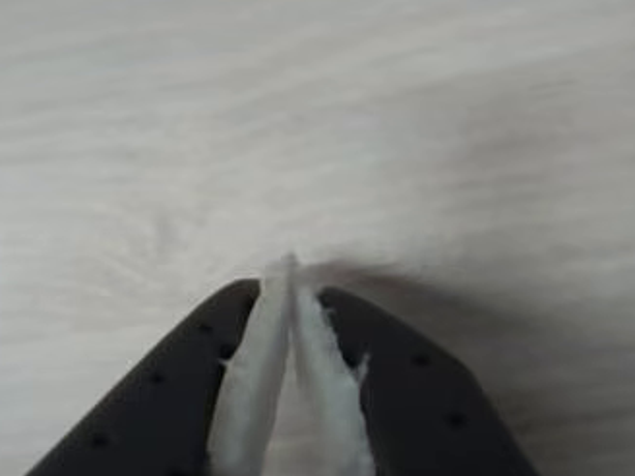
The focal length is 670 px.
how far is it the point at (x=333, y=33) to the point at (x=624, y=378)
Measure in millimeters. Answer in JSON.
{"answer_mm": 85}

Let me know whether the point at (x=527, y=6) is farther from the camera than 60 mm. Answer in JSON.
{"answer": true}

What depth would a depth sensor at the camera report for the point at (x=53, y=333)? Measure in millimeters. Answer in JSON.
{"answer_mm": 142}

Depth to the point at (x=467, y=343), please. Measure in millimeters. Answer in JSON.
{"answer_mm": 129}

Distance from camera to the point at (x=333, y=33): does it exceed 300 mm? Answer in JSON.
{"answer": false}

